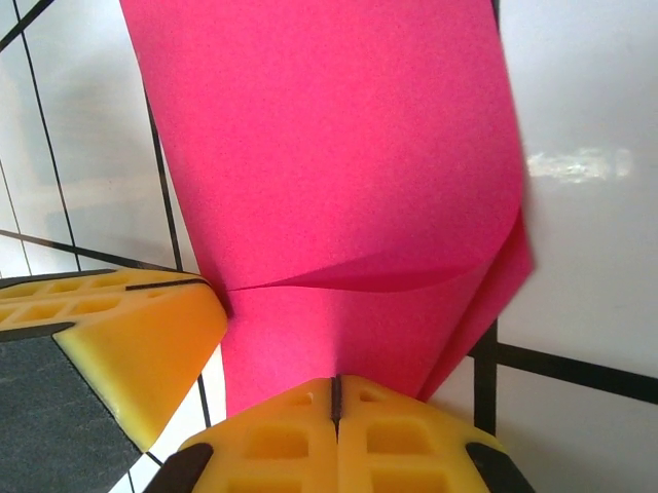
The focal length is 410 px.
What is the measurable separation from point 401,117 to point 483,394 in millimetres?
51

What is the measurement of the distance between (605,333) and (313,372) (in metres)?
0.064

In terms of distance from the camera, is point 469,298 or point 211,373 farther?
point 211,373

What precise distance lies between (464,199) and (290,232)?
1.68 inches

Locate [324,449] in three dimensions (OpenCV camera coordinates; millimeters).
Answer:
(-1, 30, 62)

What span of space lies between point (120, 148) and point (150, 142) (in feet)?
0.073

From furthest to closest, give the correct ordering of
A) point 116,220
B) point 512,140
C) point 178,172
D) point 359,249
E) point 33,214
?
point 33,214 > point 116,220 > point 178,172 > point 359,249 > point 512,140

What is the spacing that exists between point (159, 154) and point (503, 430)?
0.382ft

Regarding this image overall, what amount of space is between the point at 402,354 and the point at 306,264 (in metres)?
0.029

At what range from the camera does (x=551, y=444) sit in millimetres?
67

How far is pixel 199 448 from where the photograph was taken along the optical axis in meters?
0.063

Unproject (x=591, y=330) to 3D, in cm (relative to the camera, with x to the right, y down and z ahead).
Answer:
(3.8, 1.2, 5.9)

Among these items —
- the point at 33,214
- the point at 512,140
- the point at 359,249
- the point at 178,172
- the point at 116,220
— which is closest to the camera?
the point at 512,140

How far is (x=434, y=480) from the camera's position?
0.058 metres

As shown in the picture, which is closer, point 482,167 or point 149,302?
point 482,167

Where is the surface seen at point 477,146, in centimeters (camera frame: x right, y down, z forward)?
(2.3, -1.6, 6.3)

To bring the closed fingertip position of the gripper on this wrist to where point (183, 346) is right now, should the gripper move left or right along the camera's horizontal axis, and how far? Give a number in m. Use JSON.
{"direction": "left", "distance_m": 0.040}

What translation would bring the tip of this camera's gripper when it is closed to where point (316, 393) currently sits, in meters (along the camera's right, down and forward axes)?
(-0.005, -0.006, -0.012)

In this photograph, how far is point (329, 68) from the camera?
0.253ft

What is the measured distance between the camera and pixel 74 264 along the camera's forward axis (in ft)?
0.668

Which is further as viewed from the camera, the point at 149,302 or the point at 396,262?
the point at 149,302

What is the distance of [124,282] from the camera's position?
0.121m

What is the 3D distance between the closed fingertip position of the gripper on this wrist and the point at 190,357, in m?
0.041

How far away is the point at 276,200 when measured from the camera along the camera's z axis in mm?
96

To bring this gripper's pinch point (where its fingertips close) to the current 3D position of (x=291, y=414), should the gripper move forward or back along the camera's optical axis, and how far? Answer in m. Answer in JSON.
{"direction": "back", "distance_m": 0.020}

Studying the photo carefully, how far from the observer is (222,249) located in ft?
0.374

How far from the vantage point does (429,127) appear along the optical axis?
0.067 meters
